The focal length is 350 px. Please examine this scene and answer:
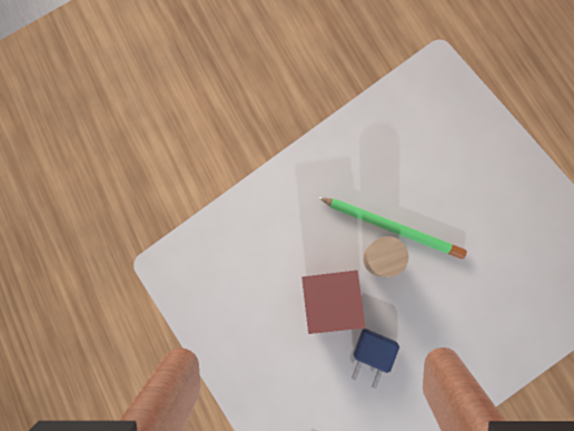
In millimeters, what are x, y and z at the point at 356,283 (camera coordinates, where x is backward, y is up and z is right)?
(-285, -56, 57)

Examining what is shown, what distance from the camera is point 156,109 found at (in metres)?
0.389

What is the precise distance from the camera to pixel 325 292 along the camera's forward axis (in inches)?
11.30

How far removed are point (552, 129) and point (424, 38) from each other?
0.503 feet

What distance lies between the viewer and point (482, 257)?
0.318m

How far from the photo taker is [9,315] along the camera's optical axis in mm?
374

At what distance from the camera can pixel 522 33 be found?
1.142 feet

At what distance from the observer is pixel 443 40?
1.173 feet

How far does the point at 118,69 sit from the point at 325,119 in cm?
23.4

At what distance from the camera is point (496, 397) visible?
29.7 cm

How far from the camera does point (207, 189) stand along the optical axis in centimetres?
36.7

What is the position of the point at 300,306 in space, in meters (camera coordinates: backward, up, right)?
(-0.334, -0.087, 0.014)

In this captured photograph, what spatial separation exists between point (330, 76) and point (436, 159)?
137 millimetres

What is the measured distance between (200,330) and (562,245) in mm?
347
